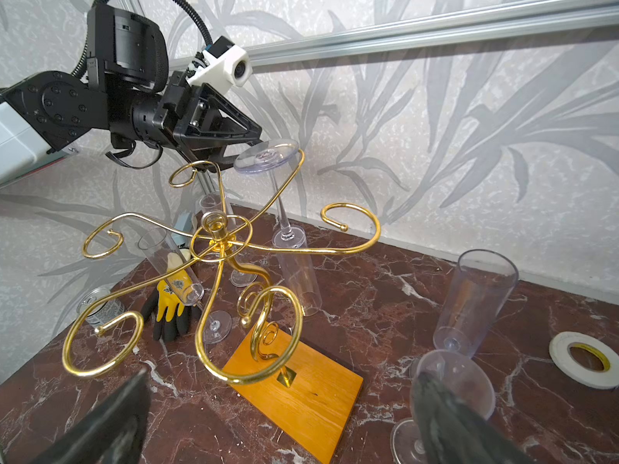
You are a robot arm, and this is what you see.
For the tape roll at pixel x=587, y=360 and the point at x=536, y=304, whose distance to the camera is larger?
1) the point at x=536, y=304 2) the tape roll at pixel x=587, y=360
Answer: 1
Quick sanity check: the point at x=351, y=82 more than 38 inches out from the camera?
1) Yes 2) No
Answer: 2
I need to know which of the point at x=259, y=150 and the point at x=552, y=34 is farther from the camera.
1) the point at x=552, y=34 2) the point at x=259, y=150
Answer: 1
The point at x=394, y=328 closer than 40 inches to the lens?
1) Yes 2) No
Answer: 1
